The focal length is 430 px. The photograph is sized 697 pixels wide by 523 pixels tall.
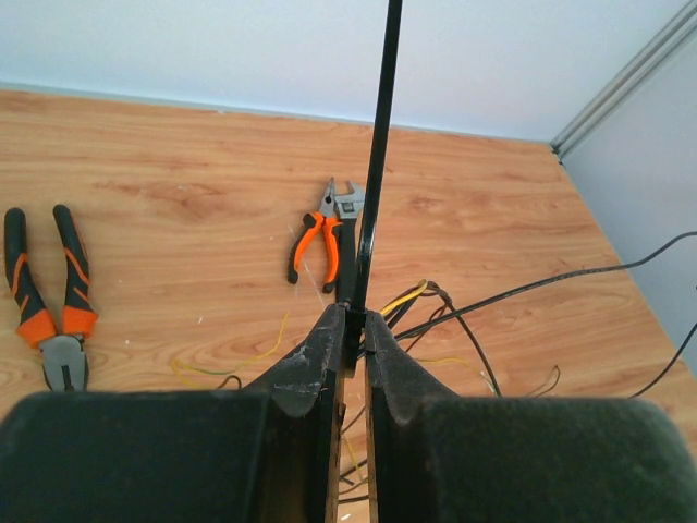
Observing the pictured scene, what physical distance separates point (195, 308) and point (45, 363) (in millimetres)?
125

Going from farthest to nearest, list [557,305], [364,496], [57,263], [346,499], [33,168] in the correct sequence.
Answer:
1. [557,305]
2. [33,168]
3. [57,263]
4. [346,499]
5. [364,496]

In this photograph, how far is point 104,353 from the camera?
359 millimetres

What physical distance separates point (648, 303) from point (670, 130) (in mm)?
297

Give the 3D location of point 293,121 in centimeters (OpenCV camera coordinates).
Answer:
(-8.7, -20.3, 59.8)

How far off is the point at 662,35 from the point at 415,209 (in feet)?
1.720

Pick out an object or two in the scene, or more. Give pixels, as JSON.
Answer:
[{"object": "thin black zip tie", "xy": [375, 165]}]

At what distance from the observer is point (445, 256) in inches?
22.42

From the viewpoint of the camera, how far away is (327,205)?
1.685 ft

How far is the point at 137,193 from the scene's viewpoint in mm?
450

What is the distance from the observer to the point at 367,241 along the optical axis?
0.134m

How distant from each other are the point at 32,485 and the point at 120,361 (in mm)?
382

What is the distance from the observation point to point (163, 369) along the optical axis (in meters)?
0.371

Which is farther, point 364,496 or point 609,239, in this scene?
point 609,239

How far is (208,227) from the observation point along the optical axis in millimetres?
460

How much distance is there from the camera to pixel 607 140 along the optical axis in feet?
2.625

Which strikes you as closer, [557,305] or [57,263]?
[57,263]

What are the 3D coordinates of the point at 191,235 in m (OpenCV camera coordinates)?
(-0.173, -0.031, 0.448)
